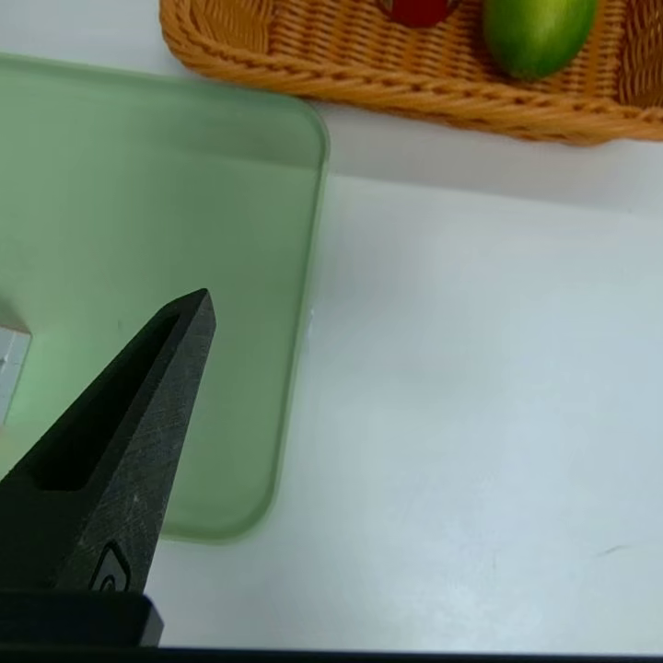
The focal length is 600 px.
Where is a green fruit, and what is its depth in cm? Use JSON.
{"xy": [536, 29], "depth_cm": 32.1}
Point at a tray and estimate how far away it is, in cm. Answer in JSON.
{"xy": [110, 190], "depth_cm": 36.3}
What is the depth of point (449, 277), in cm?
36.8
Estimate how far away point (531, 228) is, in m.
0.375
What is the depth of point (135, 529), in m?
0.082
